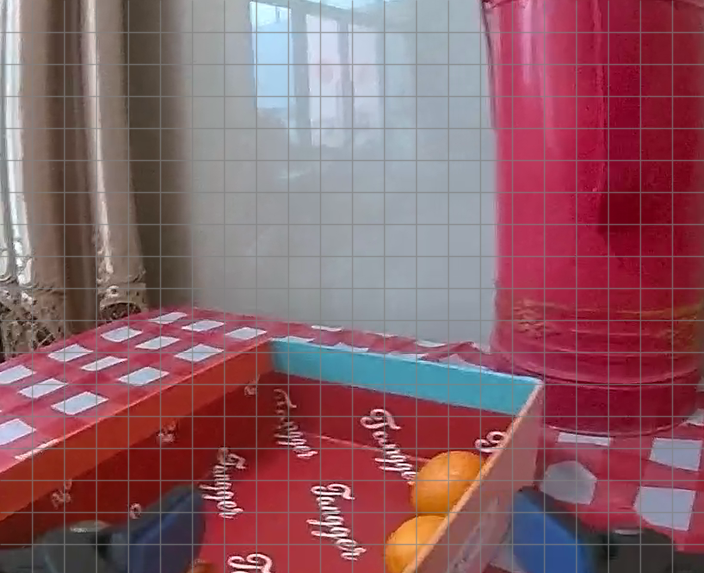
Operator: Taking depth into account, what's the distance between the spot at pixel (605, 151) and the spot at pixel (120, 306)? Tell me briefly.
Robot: Roughly 0.572 meters.
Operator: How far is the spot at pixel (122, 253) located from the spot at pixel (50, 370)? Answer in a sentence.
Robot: That's roughly 0.230 meters.
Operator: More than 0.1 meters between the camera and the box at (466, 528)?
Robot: Yes.
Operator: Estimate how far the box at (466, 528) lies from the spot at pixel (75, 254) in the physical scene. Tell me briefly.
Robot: Estimated: 0.621 meters.
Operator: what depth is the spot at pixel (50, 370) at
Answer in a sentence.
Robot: The depth is 0.497 meters.
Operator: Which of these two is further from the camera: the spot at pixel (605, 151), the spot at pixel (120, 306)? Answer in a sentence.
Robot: I think the spot at pixel (120, 306).
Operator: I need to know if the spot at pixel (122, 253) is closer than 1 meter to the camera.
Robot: Yes.
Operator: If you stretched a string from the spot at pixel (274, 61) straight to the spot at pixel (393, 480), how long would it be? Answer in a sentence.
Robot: It's about 0.457 meters.
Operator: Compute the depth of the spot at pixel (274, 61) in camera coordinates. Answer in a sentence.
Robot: It's about 0.620 meters away.
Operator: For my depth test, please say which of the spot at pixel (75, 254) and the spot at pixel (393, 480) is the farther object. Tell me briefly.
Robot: Looks like the spot at pixel (75, 254).
